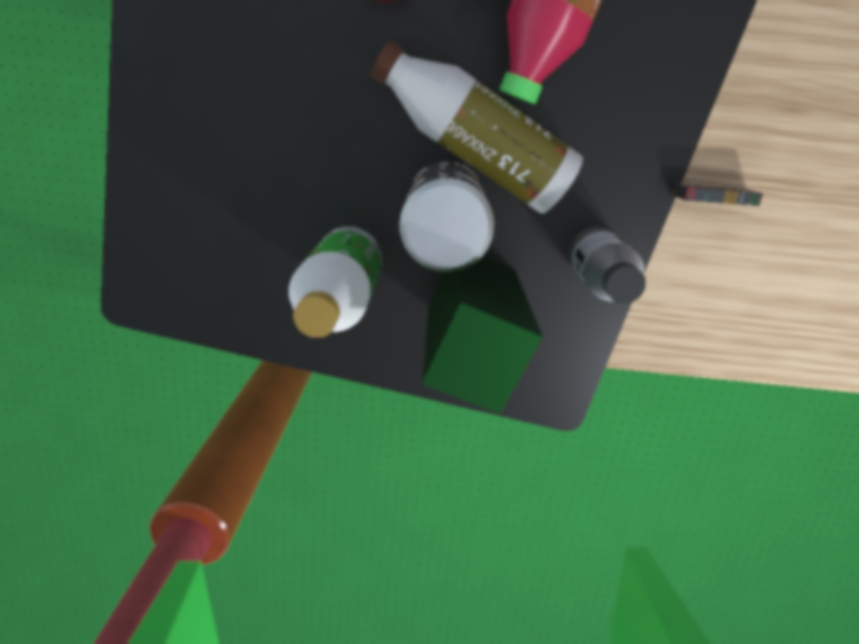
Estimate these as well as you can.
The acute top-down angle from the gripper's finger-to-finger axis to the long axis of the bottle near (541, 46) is 69 deg.
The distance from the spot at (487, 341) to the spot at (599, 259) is 133 mm.
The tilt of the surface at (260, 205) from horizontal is 0 deg.
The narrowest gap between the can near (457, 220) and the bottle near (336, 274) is 43 mm.
